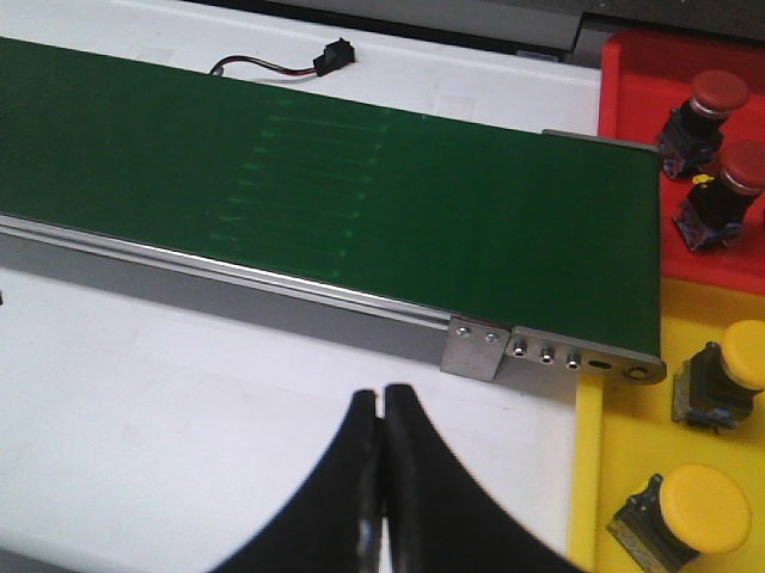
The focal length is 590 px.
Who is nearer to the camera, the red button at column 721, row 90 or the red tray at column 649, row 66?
the red button
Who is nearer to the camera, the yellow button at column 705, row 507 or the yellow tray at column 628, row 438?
the yellow button
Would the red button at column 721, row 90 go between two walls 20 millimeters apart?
nope
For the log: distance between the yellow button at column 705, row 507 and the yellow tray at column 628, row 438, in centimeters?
9.3 centimeters
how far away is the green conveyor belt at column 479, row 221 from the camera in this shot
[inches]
13.9 inches
